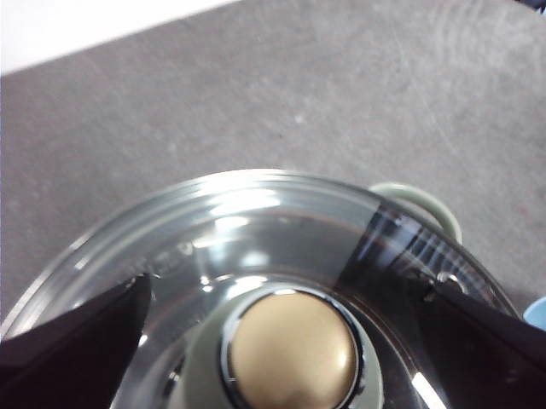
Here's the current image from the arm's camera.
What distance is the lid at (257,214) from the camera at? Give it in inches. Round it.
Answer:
Roughly 9 in
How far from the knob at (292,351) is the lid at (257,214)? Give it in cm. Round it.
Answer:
Roughly 11 cm
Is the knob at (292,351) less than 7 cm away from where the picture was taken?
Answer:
No
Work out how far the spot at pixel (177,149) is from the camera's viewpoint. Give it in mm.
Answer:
Roughly 422 mm
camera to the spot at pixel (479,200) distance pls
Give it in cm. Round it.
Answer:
Roughly 41 cm
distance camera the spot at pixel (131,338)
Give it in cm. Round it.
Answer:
Roughly 12 cm
